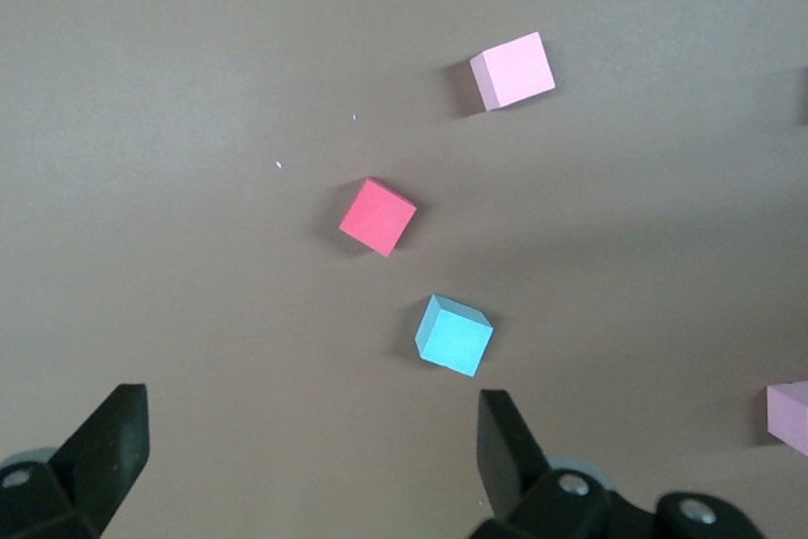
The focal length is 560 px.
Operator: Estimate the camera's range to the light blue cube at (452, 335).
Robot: 61 cm
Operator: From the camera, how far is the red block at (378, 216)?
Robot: 58 cm
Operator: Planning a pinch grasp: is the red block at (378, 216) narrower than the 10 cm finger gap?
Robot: Yes
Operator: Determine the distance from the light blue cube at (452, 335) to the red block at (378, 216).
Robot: 15 cm
